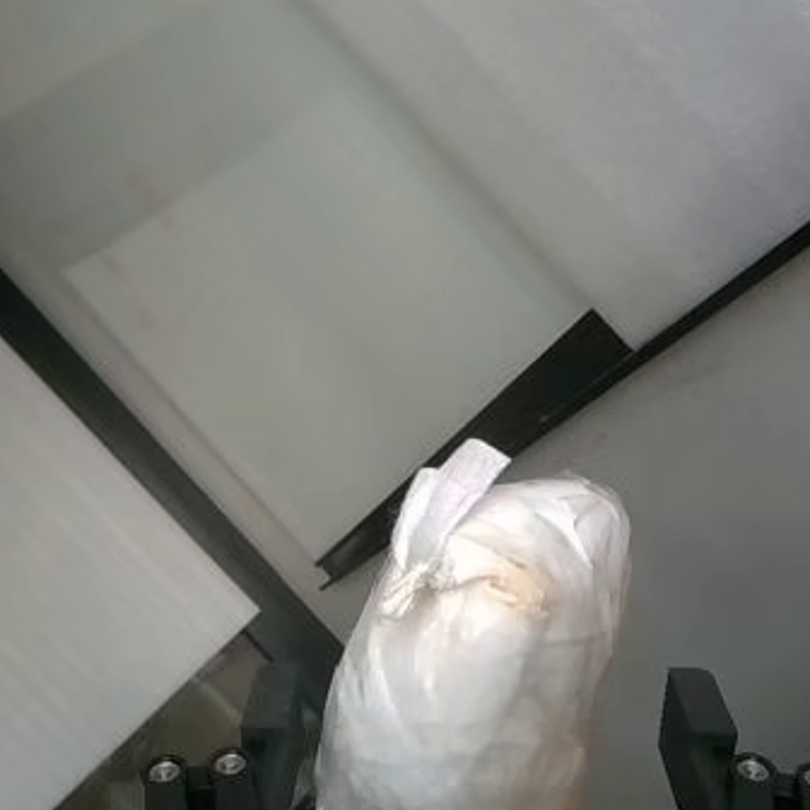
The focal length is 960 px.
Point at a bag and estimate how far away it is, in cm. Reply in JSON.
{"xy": [471, 659], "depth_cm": 14.4}
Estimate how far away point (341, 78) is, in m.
0.813
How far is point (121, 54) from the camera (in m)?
1.099
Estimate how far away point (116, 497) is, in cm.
245.7
